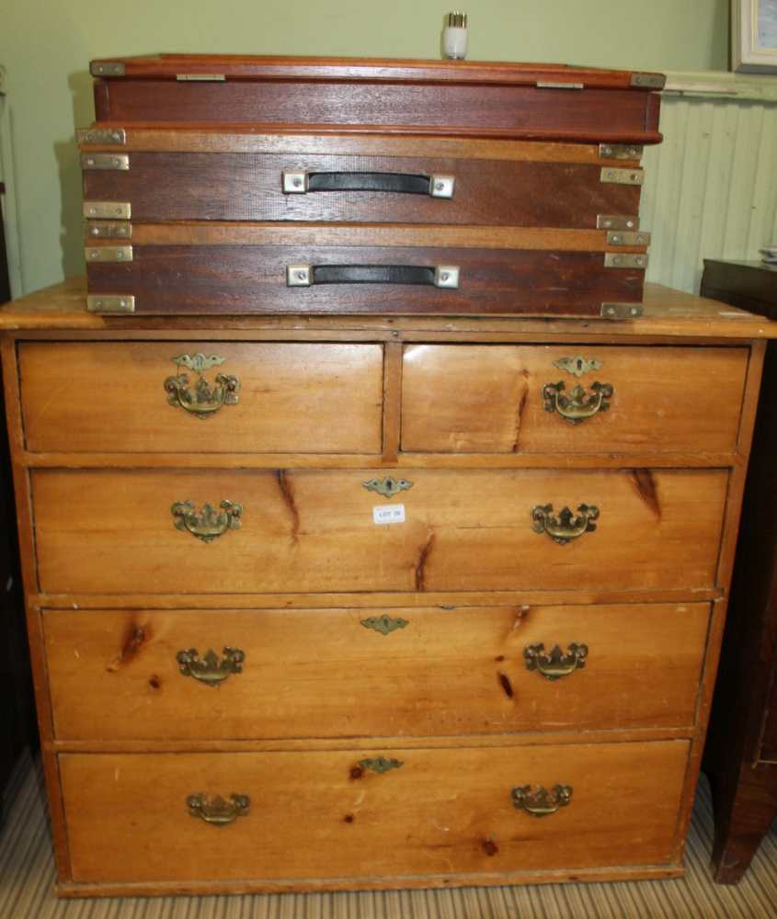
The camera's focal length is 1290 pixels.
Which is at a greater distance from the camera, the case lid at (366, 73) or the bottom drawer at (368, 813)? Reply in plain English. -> The bottom drawer is further.
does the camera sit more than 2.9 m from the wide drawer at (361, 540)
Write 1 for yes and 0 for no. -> 0
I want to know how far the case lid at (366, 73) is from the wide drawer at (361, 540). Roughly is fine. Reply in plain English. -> It comes to 0.6 m.
